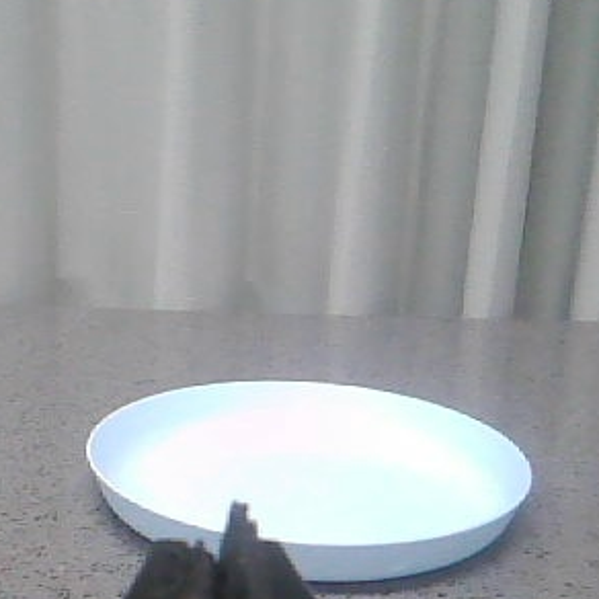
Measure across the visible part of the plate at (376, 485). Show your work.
True span ~ 17.4 cm
Opposite edges: (99, 481), (530, 481)
Span in the image = 530 - 99 = 431 px
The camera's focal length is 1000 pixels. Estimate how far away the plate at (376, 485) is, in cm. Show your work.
Distance from the camera = focal length * true span / span in the image = 1000 * 17.4 / 431 = 40.4 cm
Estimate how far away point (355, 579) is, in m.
0.351
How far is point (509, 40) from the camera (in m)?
0.710
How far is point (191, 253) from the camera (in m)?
0.745
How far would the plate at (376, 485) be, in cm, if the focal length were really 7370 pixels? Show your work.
Distance from the camera = focal length * true span / span in the image = 7370 * 17.4 / 431 = 297.5 cm
